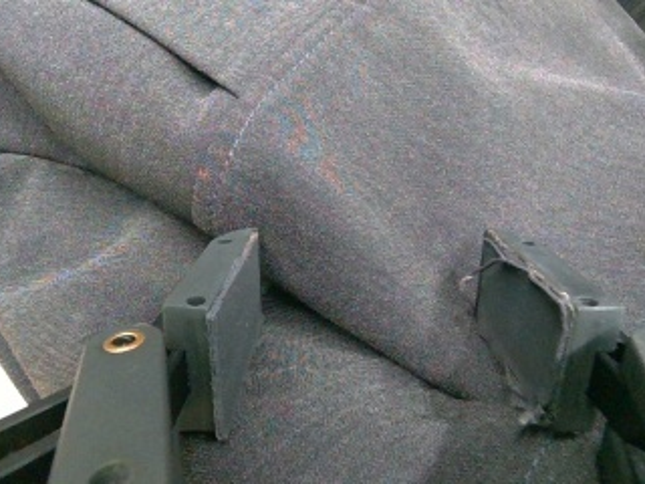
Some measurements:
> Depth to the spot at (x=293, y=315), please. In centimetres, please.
10.5
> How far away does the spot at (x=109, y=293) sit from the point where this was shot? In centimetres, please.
9.7
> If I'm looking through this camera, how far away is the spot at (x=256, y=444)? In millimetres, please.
87
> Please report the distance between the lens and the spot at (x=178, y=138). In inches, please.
3.8
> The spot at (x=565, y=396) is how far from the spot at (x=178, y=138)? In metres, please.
0.091
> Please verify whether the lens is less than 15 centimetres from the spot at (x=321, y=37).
Yes
